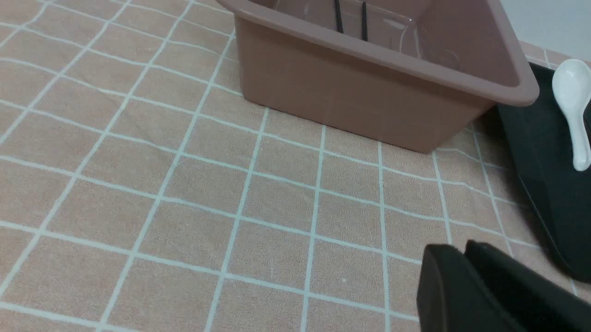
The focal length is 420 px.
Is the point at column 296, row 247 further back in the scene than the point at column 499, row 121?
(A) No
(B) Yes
A

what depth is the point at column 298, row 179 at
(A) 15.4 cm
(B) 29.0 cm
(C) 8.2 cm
B

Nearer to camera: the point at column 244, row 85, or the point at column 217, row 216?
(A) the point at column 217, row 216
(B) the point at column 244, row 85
A

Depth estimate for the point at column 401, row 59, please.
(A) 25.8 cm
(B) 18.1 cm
A

